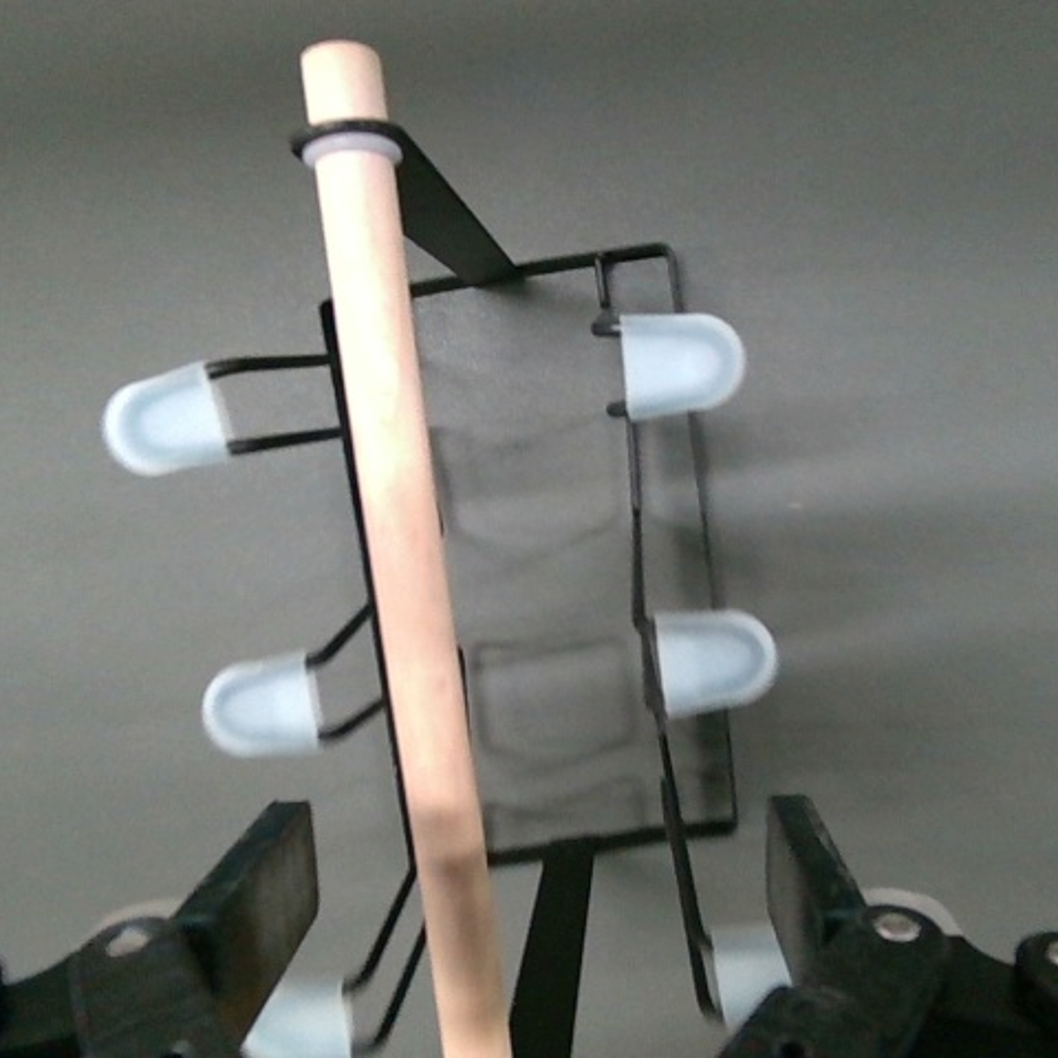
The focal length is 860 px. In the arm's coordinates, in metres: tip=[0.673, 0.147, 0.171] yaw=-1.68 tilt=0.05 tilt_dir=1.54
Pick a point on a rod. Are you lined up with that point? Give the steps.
Rod: pixel (404, 576)
Going straight down, the gripper lands at: (594, 658)
Offset right in the picture ≈ -0.022 m
Offset up in the picture ≈ 0.057 m
Picture right, in the arm's axes = (cos(yaw), sin(yaw)) = (cos(-1.68), sin(-1.68)) = (-0.109, -0.994)
Picture up, in the arm's axes = (-sin(yaw), cos(yaw)) = (0.994, -0.109)
Move = offset right · picture right + offset up · picture up = -0.022 · (-0.109, -0.994) + 0.057 · (0.994, -0.109) = (0.059, 0.016) m
New position = tip + move = (0.673, 0.147) + (0.059, 0.016) = (0.732, 0.163) m
Length of the move = √(0.059² + 0.016²) = 0.061 m
Lined up (within 0.02 m)? 0.061 ≥ 0.02, so no
